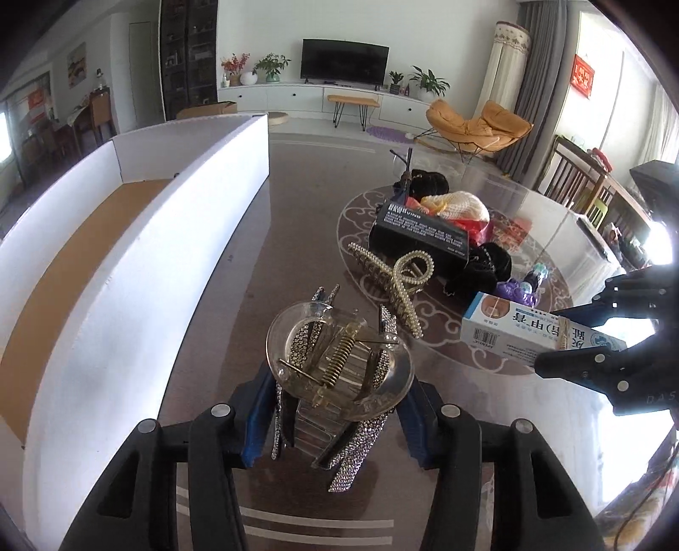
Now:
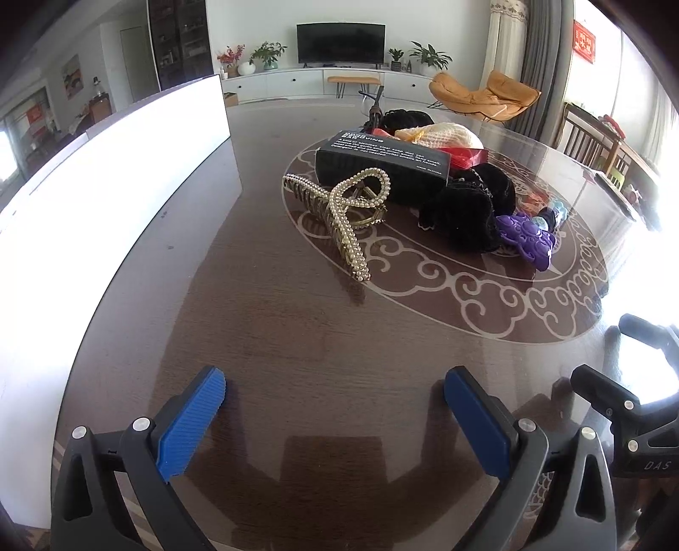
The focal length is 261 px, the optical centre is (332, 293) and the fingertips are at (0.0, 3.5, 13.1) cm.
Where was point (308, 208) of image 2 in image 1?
[367, 273]
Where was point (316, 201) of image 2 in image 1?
[376, 270]
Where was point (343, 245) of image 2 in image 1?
[405, 313]
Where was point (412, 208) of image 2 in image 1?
[438, 276]
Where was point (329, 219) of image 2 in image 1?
[392, 290]
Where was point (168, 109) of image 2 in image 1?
[229, 157]
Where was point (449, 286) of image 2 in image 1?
[464, 338]
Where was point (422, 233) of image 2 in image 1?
[446, 298]
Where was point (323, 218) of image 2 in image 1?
[382, 285]
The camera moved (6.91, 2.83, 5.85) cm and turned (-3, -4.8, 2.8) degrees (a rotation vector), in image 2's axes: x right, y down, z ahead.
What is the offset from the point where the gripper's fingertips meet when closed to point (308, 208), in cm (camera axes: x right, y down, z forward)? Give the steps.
Same point in image 1: (367, 273)
Lens distortion: small
With the camera's turn undone = (367, 273) rotated by (3, 4.8, -2.8) degrees = (388, 257)
Parallax in x = 388 − 308 = 80 px
Pixels from centre = 388 − 332 = 56 px
Depth = (focal length × move right − pixels from centre × move ahead) / parallax = (261 × 6.91 − 56 × 5.85) / 80 = (1803.51 − 327.6) / 80 = 1475.91 / 80 = 18.4 cm
Right of the camera ≈ -1.8 cm
Down from the camera ≈ -6.3 cm
From the fingertips = (right, down, depth) − fingertips = (-1.8, -6.3, 18.4) − (0.0, 3.5, 13.1) = (-1.8, -9.8, 5.3) cm
Between the fingers? no
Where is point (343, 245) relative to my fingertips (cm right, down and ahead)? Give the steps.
Same point in image 1: (405, 313)
Lens distortion: small
With the camera's turn undone = (405, 313) rotated by (3, 4.8, -2.8) degrees = (430, 295)
Parallax in x = 430 − 343 = 87 px
Pixels from centre = 430 − 332 = 98 px
Depth = (focal length × move right − pixels from centre × move ahead) / parallax = (261 × 6.91 − 98 × 5.85) / 87 = (1803.51 − 573.3) / 87 = 1230.21 / 87 = 14.1 cm
Right of the camera = (x − centre x) × depth / focal length = (343 − 332) × 14.1 / 261 = 0.6 cm
Down from the camera = (y − centre y) × depth / focal length = (245 − 293) × 14.1 / 261 = -2.6 cm
From the fingertips = (right, down, depth) − fingertips = (0.6, -2.6, 14.1) − (0.0, 3.5, 13.1) = (0.6, -6.1, 1.0) cm
Between the fingers? no
